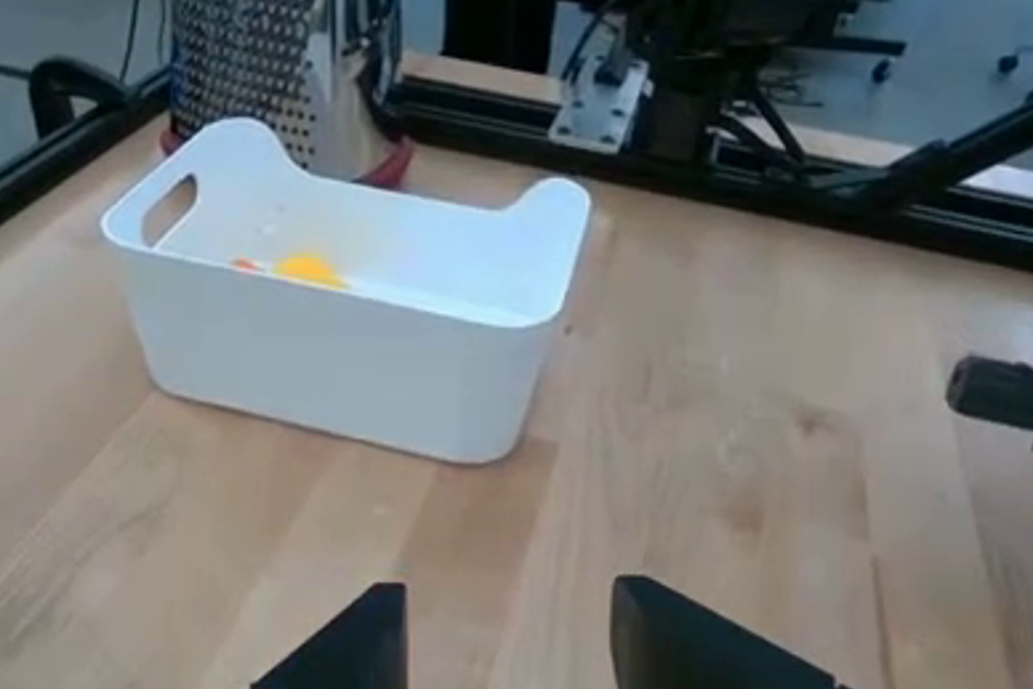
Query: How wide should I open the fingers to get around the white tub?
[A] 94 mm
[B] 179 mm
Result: B
